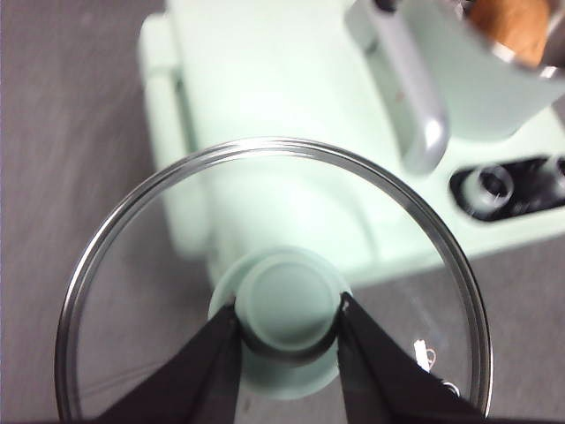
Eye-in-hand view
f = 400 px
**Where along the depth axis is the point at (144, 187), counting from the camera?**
15.7 cm.

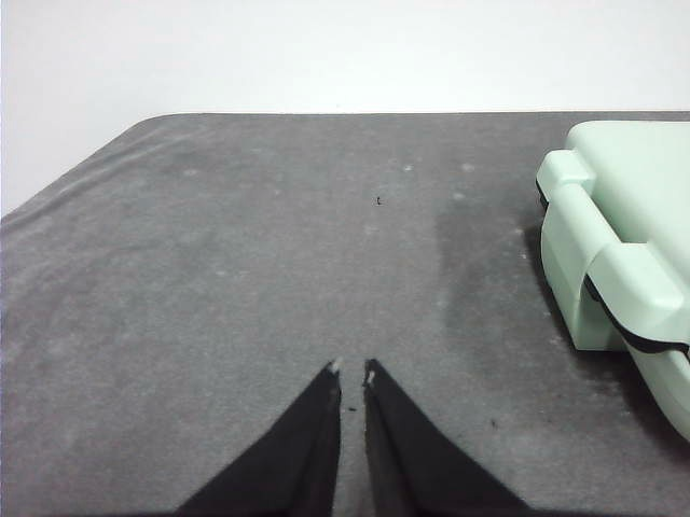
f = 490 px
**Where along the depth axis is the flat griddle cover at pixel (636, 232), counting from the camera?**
24.9 cm.

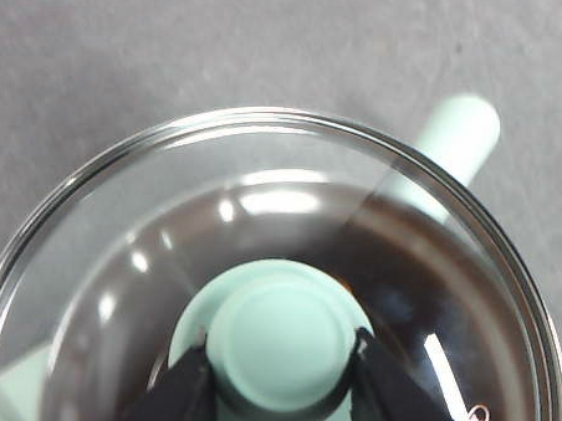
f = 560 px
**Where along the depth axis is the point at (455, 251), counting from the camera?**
16.8 cm.

